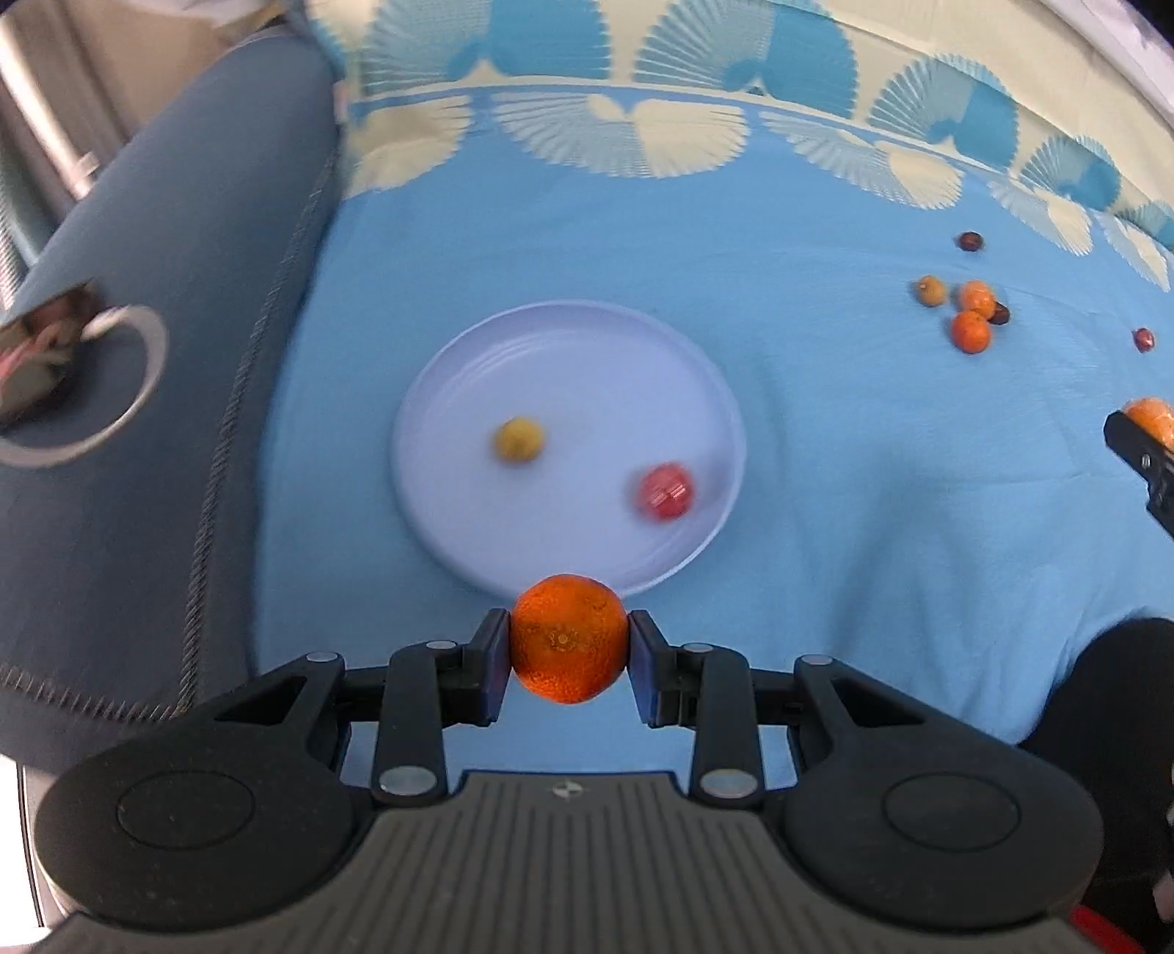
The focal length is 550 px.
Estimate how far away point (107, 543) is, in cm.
18.6
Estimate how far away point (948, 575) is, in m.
0.291
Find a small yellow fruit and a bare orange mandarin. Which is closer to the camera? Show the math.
Small yellow fruit: at (519, 439), depth ~ 30.9 cm
Bare orange mandarin: at (569, 624), depth ~ 13.1 cm
Compare the depths: 13.1 < 30.9
Answer: bare orange mandarin
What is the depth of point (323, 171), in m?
0.419
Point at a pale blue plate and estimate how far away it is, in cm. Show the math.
Position in the image: (625, 395)
Opposite edges: (392, 452), (745, 445)
Apparent size = sqrt((745 - 392)**2 + (452 - 445)**2) = 353 px
True size ~ 20.4 cm
Distance from the camera = focal length * true size / apparent size = 550 * 20.4 / 353 = 31.8 cm
